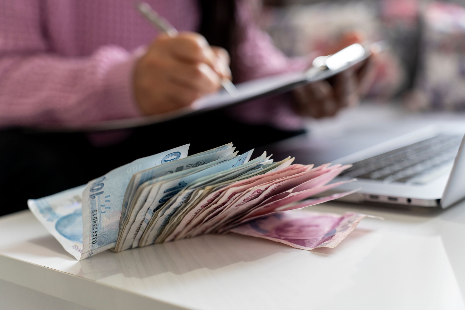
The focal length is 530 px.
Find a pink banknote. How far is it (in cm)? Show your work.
Location: (302, 228)
Opposite edges: (229, 231), (356, 225)
Apparent size = sqrt((356 - 229)^2 + (231 - 225)^2) = 127 px
Physical size: about 9.7 cm
Distance from the camera = focal length * physical size / apparent size = 530 * 9.7 / 127 = 40.5 cm
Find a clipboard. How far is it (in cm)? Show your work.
Location: (242, 94)
Opposite edges: (40, 129), (368, 57)
Apparent size = sqrt((368 - 40)^2 + (129 - 57)^2) = 336 px
Physical size: about 35.0 cm
Distance from the camera = focal length * physical size / apparent size = 530 * 35.0 / 336 = 55.2 cm
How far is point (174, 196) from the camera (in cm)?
35.6
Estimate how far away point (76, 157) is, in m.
0.635
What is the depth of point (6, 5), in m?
0.689
